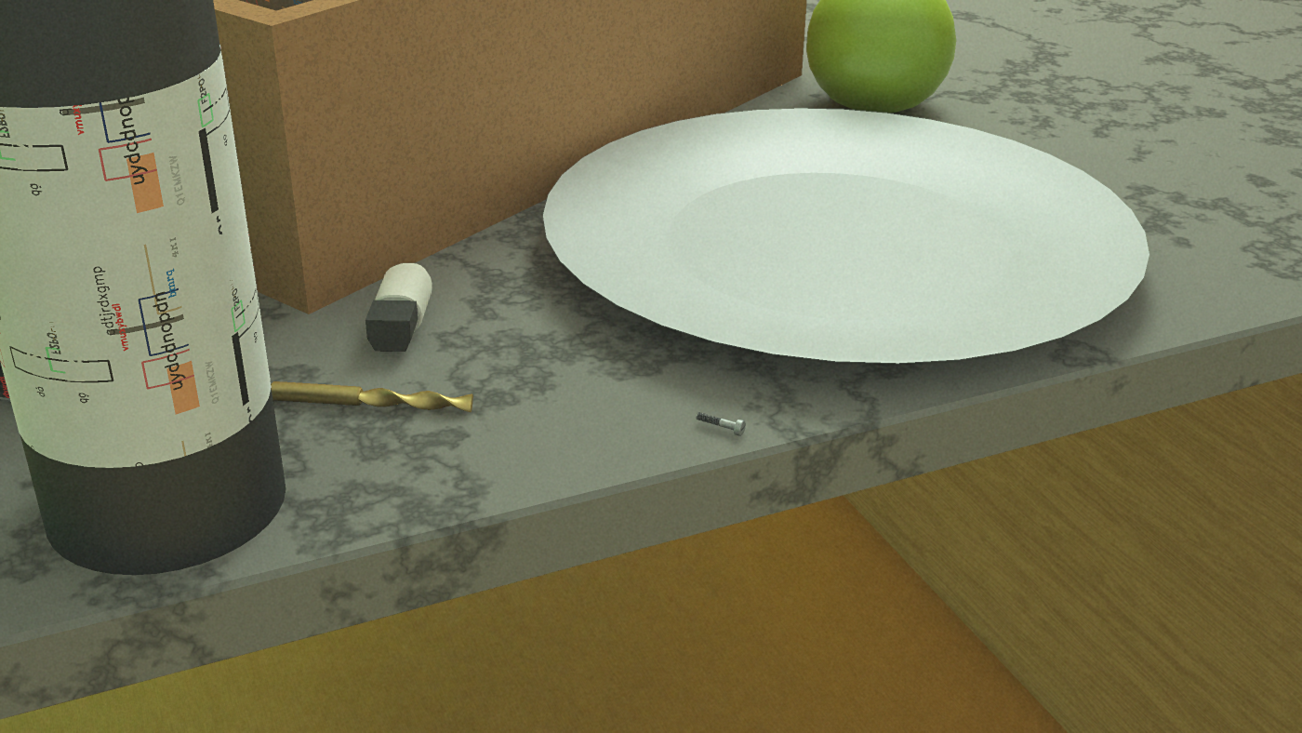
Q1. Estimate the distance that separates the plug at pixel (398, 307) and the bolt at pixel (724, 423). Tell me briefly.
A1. About 14.0 cm, straight-line.

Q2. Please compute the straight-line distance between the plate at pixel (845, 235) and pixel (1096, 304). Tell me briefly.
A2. roughly 12.4 cm

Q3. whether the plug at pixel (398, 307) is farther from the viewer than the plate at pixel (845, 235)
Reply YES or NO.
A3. NO

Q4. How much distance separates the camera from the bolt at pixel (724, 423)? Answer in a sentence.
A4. Its depth is about 50.0 cm.

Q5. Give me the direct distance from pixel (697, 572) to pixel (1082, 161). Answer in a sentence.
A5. It comes to 104.8 cm.

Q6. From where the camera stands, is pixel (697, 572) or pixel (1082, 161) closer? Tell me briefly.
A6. pixel (1082, 161)

